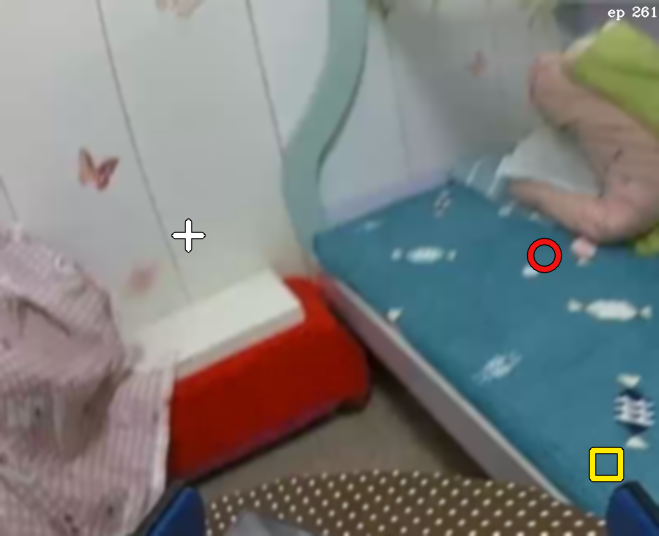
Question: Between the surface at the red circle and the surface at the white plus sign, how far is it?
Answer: They're about 0.985 m apart.

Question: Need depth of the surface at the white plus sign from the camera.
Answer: 1.446 m or so.

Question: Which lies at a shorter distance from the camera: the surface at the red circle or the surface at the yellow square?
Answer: The surface at the yellow square sits closer.

